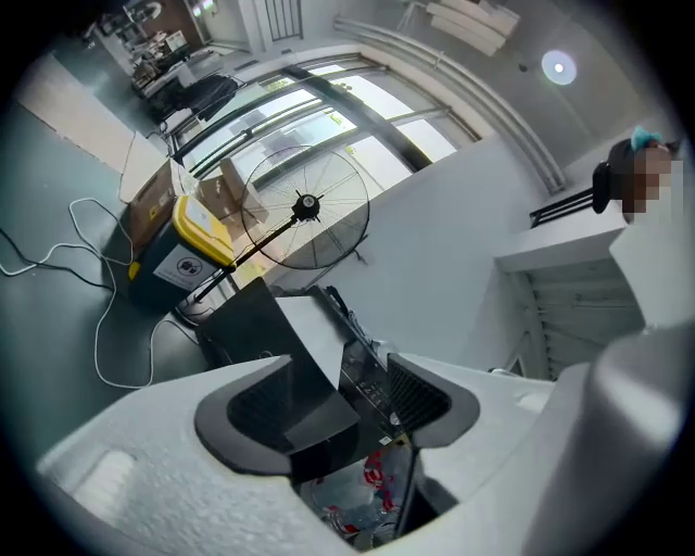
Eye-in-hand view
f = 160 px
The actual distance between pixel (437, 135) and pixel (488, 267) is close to 2364 millimeters.
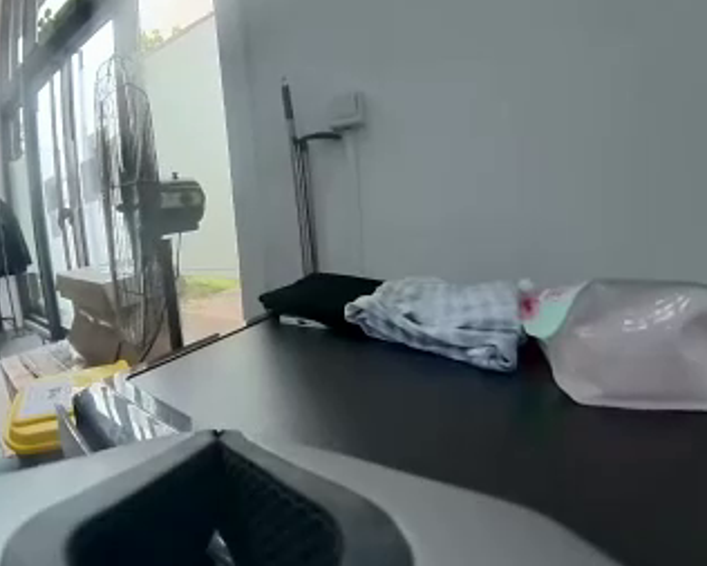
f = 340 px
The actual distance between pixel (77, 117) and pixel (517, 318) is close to 2875 millimeters.
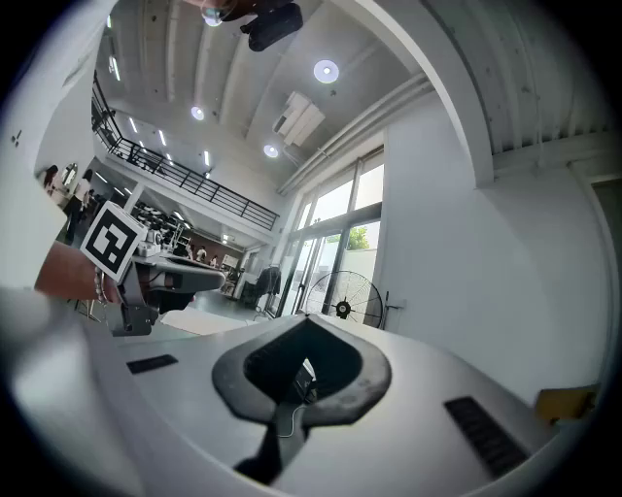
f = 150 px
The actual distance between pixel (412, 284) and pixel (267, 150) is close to 6125 millimeters.
